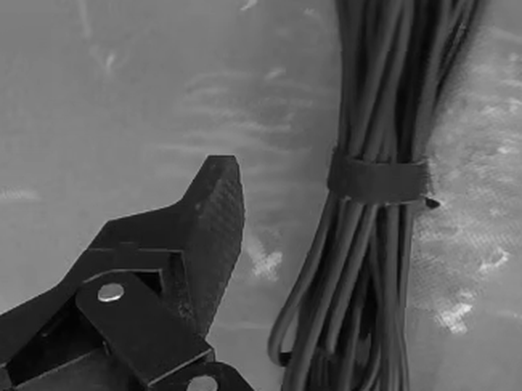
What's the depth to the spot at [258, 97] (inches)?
8.7
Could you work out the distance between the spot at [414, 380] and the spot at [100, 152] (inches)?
4.9
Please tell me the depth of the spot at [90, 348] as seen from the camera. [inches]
4.5
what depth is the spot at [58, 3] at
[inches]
9.0
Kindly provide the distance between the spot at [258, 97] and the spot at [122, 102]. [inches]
1.7
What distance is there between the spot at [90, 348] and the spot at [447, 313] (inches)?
5.4
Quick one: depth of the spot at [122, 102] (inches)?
9.1
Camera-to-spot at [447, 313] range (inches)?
8.7
